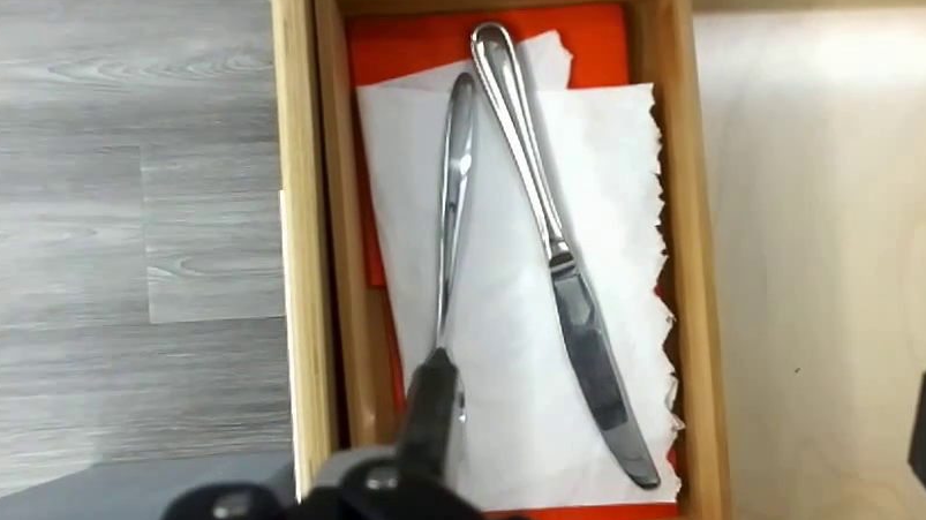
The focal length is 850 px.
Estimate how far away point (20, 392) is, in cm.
107.7
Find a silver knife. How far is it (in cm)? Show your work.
Pixel: (539, 197)
Edge pixels: (486, 23), (635, 483)
Size in pixels = √((635 − 486)² + (483 − 23)²) = 484 px
Physical size ≈ 22.3 cm
Depth = focal length × physical size / size in pixels = 850 × 22.3 / 484 = 39.2 cm
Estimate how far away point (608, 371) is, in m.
0.39
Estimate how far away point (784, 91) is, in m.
0.42
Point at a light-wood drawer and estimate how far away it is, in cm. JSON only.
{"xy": [873, 243], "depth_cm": 42.2}
